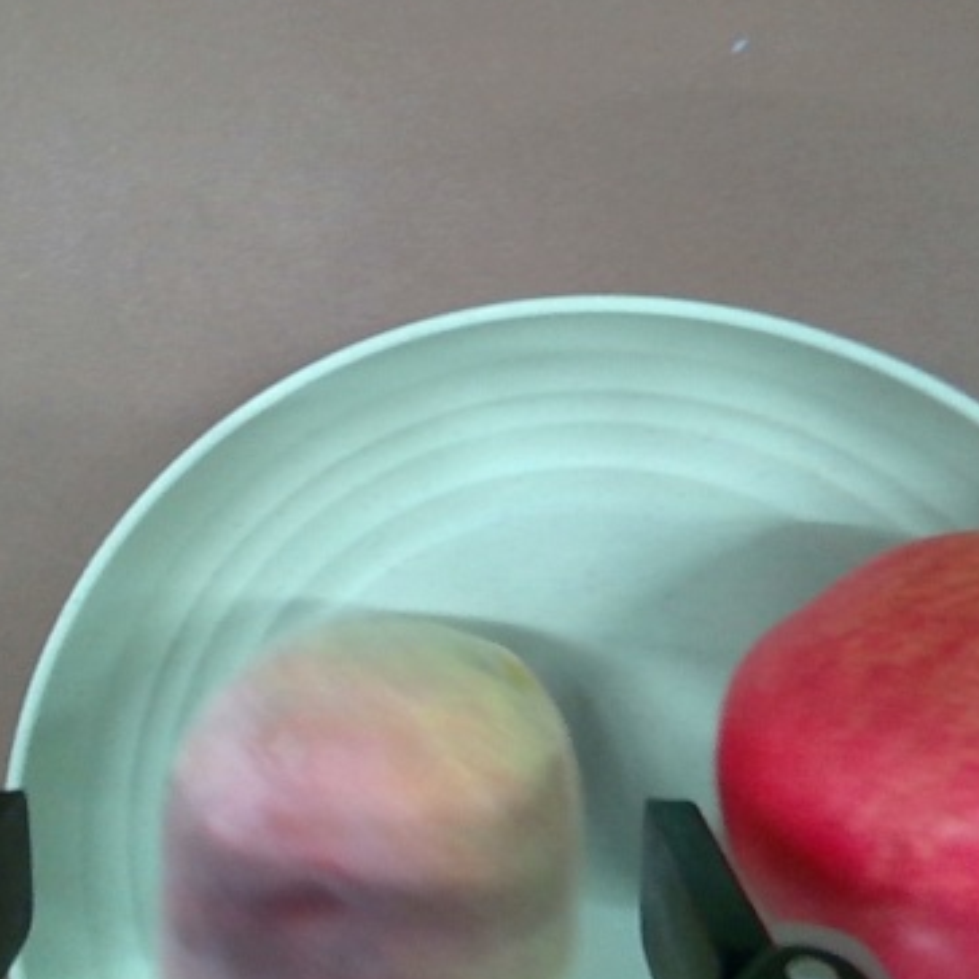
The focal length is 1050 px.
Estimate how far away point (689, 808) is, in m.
0.141
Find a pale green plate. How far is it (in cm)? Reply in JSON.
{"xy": [601, 480], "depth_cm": 20.0}
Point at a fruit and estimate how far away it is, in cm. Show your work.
Pixel: (372, 867)
Edges: (165, 851), (579, 851)
Apparent size = 579 - 165 = 414 px
True size ≈ 6.7 cm
Distance from the camera = focal length * true size / apparent size = 1050 * 6.7 / 414 = 17.0 cm
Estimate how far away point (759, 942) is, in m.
0.114
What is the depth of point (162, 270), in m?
0.220
